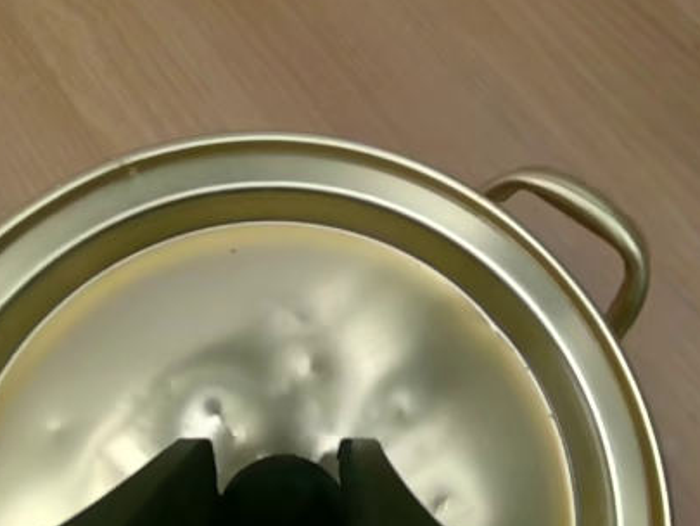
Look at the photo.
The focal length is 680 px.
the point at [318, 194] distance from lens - 15 centimeters
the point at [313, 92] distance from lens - 29 centimeters
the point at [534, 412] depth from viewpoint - 15 centimeters
